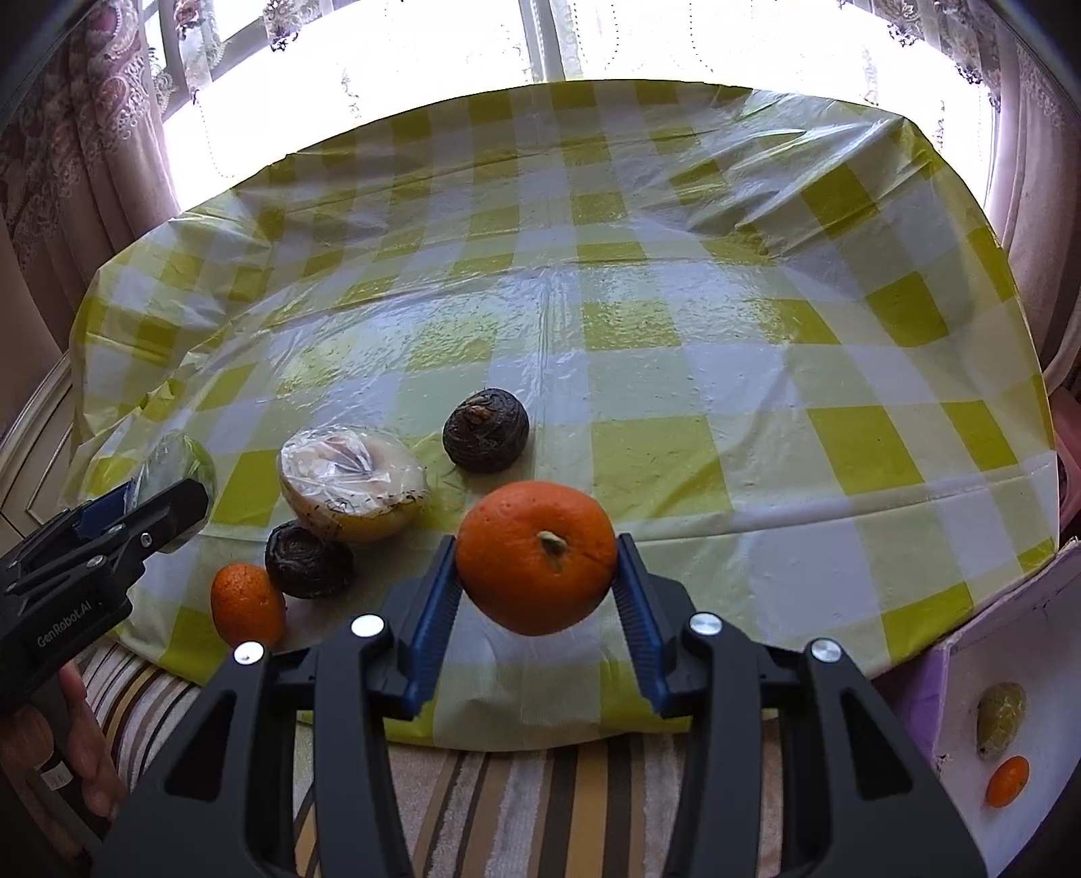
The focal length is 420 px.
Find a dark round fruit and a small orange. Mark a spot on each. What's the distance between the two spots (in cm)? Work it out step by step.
Dark round fruit: at (486, 434), depth ≈ 17.7 cm
Small orange: at (534, 553), depth ≈ 9.6 cm
Difference across the image ≈ 3.7 cm
Depth difference = 17.7 - 9.6 = 8.1 cm
Total distance = sqrt(difference across the image^2 + depth difference^2) = sqrt(3.7^2 + 8.1^2) = 8.9 cm
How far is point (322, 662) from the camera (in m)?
0.062
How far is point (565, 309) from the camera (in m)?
0.269
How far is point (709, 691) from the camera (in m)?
0.058
